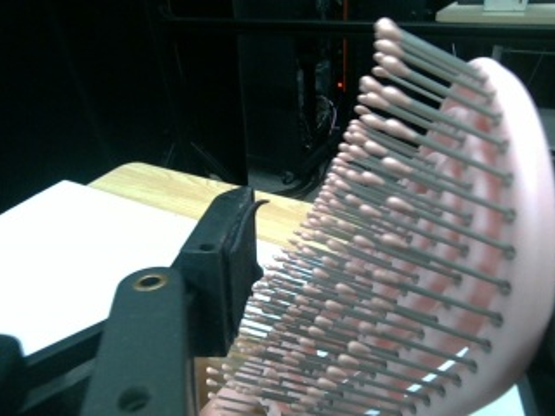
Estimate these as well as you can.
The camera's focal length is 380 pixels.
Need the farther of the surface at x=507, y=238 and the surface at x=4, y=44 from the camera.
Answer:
The surface at x=4, y=44
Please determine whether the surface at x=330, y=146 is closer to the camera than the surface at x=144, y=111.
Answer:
No
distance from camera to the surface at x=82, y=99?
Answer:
124 cm
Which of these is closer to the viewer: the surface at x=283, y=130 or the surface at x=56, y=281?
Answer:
The surface at x=56, y=281
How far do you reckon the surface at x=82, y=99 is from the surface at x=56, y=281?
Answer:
106 cm
